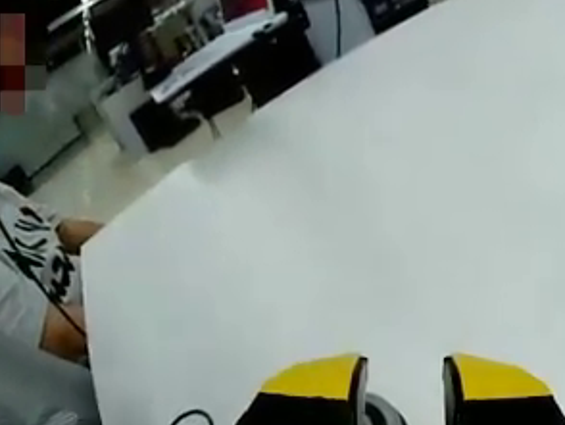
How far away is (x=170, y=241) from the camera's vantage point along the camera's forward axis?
1.429 feet

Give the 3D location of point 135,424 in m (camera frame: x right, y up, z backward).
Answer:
(-0.115, -0.149, -0.250)

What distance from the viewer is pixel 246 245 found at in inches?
13.93

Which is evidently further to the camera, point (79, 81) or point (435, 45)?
point (79, 81)

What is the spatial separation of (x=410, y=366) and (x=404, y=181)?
0.542ft

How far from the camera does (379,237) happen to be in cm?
27.9

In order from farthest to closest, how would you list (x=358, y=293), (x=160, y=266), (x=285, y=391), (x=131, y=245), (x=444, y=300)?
1. (x=131, y=245)
2. (x=160, y=266)
3. (x=358, y=293)
4. (x=444, y=300)
5. (x=285, y=391)

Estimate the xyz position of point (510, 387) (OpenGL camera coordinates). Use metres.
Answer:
(0.049, -0.043, -0.077)

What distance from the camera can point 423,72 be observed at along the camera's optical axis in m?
0.478

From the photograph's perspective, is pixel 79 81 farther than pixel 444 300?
Yes

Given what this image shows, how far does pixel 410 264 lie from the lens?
0.800ft

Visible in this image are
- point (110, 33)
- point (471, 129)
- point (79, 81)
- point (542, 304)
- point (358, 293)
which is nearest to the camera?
point (542, 304)

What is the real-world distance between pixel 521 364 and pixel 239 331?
18.2cm

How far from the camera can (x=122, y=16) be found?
11.367ft

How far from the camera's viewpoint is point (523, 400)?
0.071m

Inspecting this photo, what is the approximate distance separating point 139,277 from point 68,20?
5509 millimetres

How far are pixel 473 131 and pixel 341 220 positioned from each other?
140mm

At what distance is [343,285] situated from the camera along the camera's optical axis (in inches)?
10.25

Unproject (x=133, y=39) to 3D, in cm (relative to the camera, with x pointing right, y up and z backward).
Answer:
(-157.7, 159.3, -359.7)

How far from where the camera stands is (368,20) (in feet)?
6.463

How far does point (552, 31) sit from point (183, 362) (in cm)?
55.6

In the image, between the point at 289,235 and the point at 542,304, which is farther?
the point at 289,235

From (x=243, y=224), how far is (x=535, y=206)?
255mm
